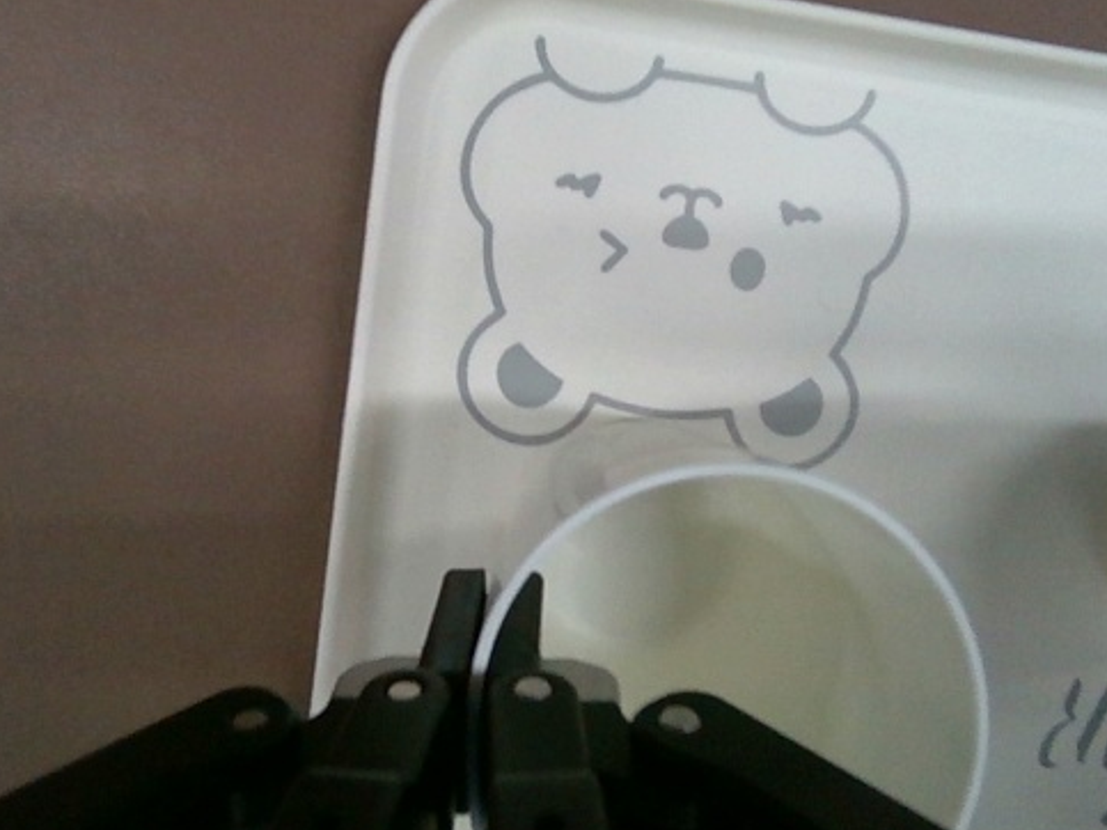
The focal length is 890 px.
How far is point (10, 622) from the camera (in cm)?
19.9
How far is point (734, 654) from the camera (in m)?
0.201
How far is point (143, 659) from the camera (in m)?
0.202
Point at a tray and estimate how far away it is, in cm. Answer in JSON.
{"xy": [943, 269], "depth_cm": 20.7}
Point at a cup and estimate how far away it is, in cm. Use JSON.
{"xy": [704, 567], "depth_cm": 20.6}
